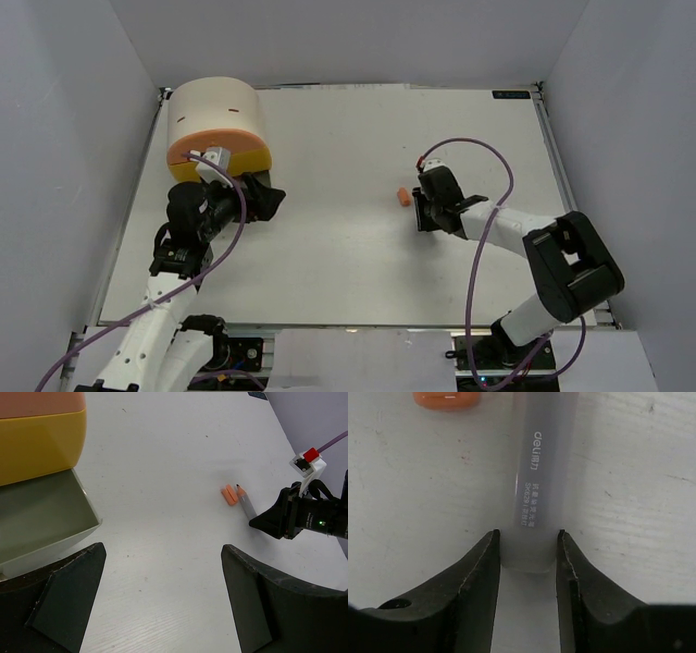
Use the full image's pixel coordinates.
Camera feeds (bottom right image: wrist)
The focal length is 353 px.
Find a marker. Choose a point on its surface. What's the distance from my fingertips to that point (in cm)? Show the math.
Where the fingertips would meet: at (529, 541), depth ≈ 14.9 cm
Marker: at (542, 479), depth ≈ 12.9 cm
Ahead = object depth - fingertip depth = 12.9 - 14.9 = -2.0 cm
Right of the fingertips ≈ 0.6 cm
Down from the fingertips ≈ -2.5 cm
Distance = sqrt(ahead^2 + right^2 + down^2) = sqrt((-2.0)^2 + 0.6^2 + (-2.5)^2) = 3.3 cm
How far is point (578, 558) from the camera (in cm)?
11.2
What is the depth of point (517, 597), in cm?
15.9
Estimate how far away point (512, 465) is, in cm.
13.1
